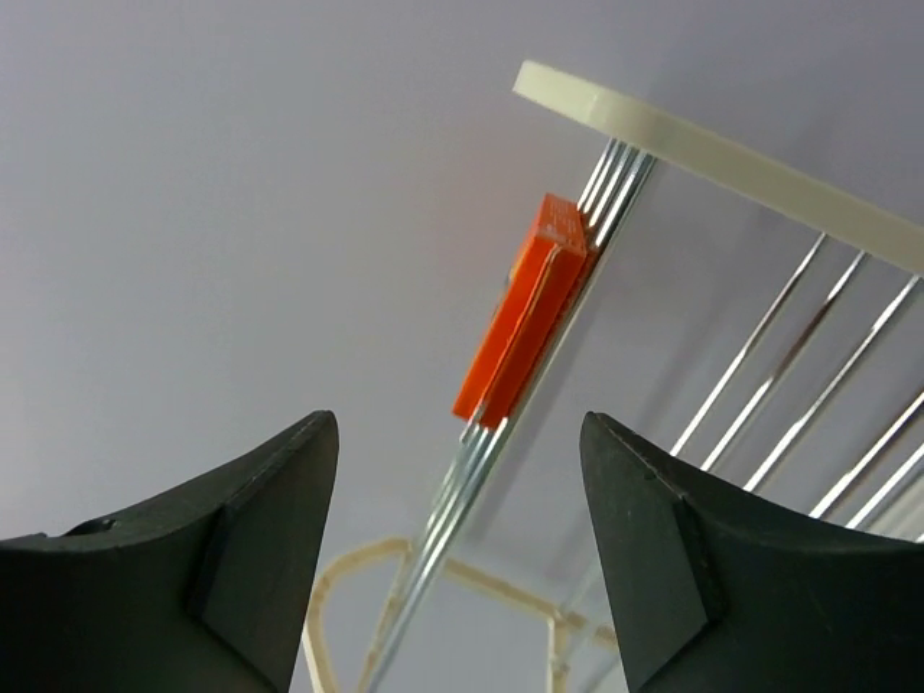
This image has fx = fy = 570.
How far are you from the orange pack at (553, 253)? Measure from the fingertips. 12.3 centimetres in a straight line.
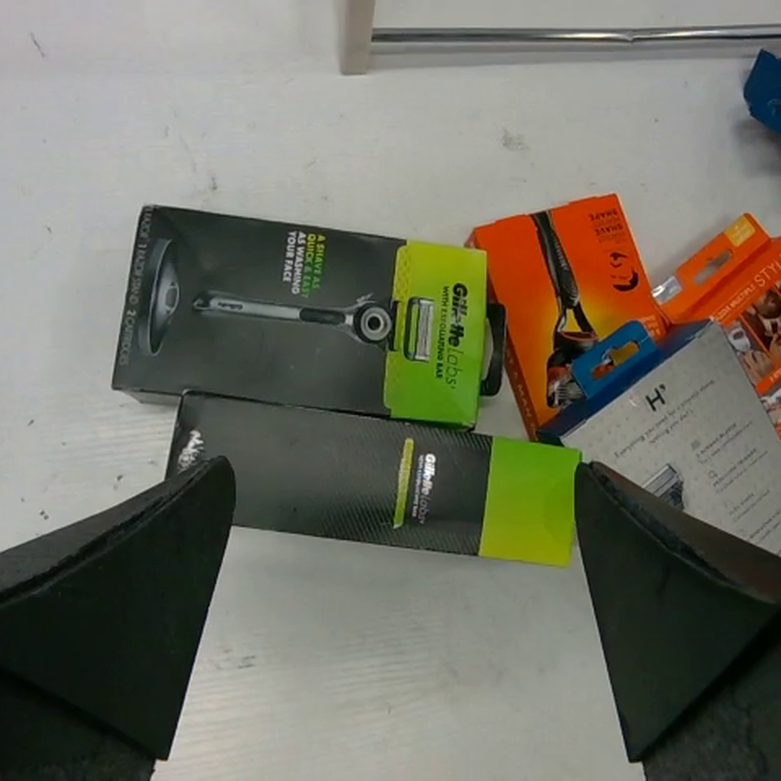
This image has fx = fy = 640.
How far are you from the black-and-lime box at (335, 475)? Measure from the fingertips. 13.2 centimetres in a straight line.
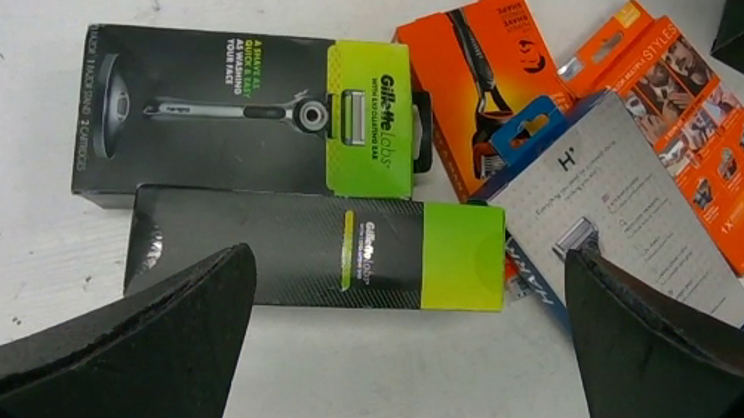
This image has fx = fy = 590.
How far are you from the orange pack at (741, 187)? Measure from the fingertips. 36.0 centimetres in a straight line.
